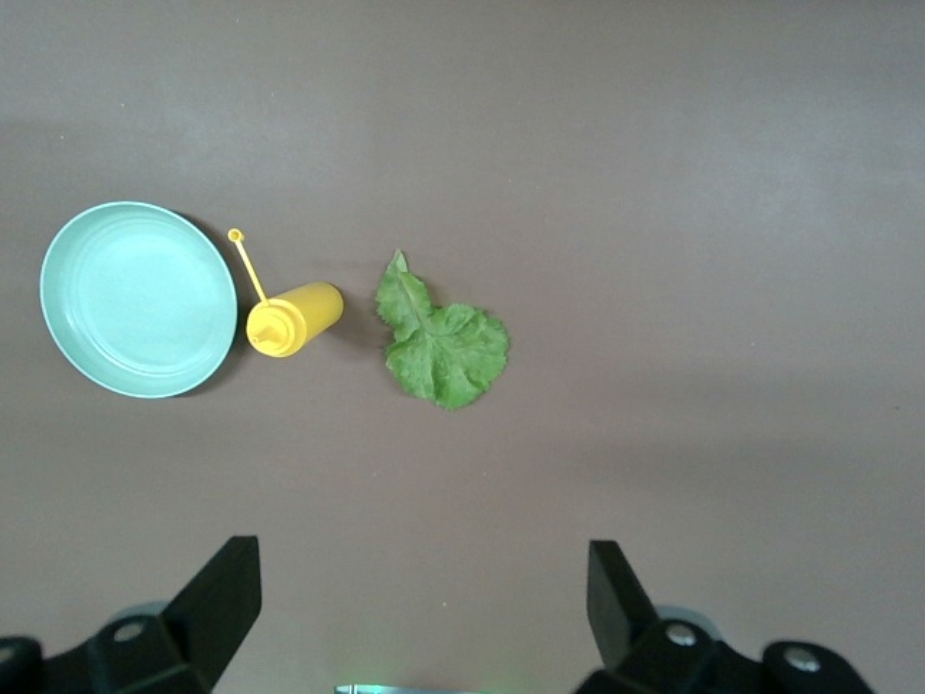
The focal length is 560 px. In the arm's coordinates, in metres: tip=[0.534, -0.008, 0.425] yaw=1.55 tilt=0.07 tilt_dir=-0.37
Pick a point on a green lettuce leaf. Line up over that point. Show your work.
Green lettuce leaf: pixel (448, 353)
Going straight down, the gripper lands at: (461, 335)
Gap right in the picture ≈ -0.014 m
Gap up in the picture ≈ -0.018 m
Picture right, in the arm's axes = (cos(yaw), sin(yaw)) = (cos(1.55), sin(1.55)) = (0.021, 1.000)
Picture up, in the arm's axes = (-sin(yaw), cos(yaw)) = (-1.000, 0.021)
Move = gap right × picture right + gap up × picture up = -0.014 × (0.021, 1.000) + (-0.018) × (-1.000, 0.021) = (0.018, -0.014) m
New position = tip + move = (0.534, -0.008) + (0.018, -0.014) = (0.552, -0.022) m
Length of the move = √(0.018² + (-0.014)²) = 0.023 m
Lined up before moving (within 0.02 m)? 0.023 ≥ 0.02, so no
